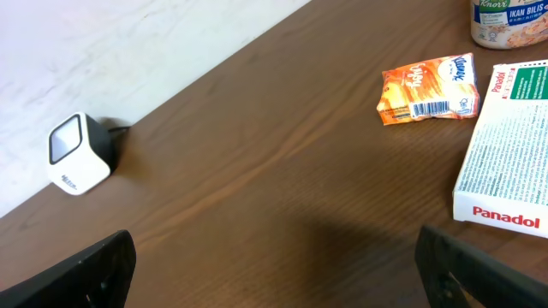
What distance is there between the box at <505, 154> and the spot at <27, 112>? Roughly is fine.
0.68 m

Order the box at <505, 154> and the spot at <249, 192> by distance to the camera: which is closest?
the box at <505, 154>

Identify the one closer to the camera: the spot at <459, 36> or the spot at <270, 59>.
the spot at <459, 36>

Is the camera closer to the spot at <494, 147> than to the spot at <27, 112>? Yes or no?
yes

